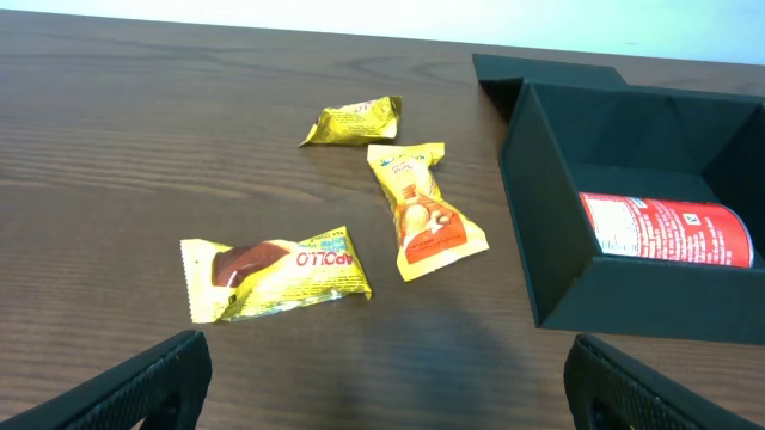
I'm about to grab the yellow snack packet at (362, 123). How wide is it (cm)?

Roughly 3.7 cm.

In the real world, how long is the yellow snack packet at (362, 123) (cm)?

I'd put the yellow snack packet at (362, 123) at 8.6 cm.

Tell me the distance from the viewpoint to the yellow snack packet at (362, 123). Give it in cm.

About 35.9 cm from the camera.

